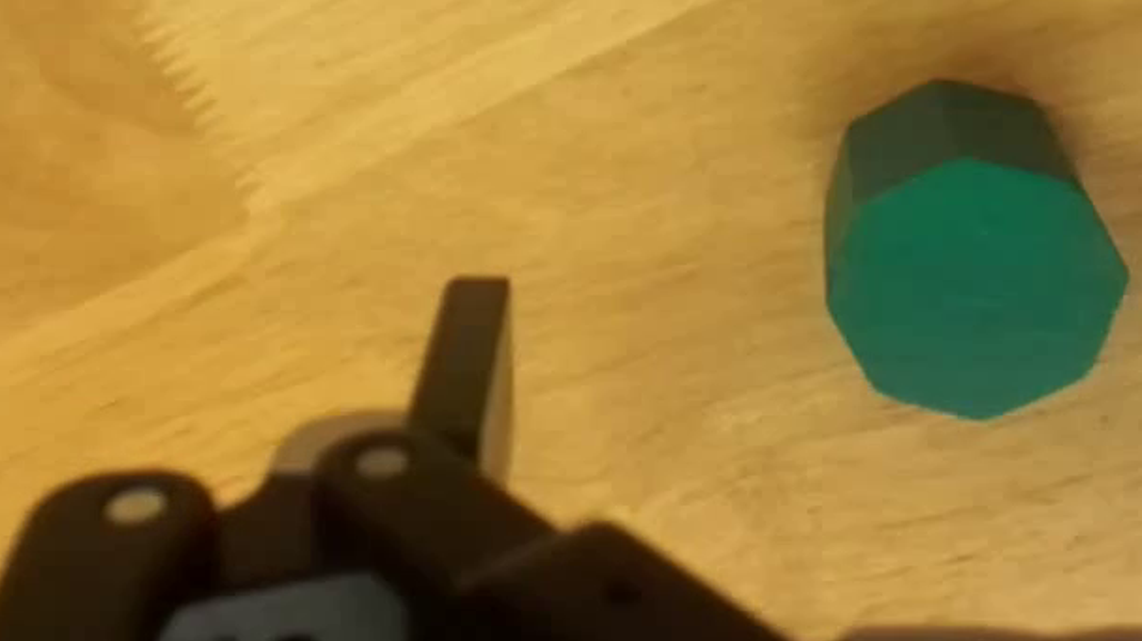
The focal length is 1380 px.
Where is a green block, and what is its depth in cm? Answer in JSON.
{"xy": [975, 260], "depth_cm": 18.3}
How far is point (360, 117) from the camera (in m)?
0.24
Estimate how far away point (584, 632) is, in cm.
8.8
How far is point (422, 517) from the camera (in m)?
0.11
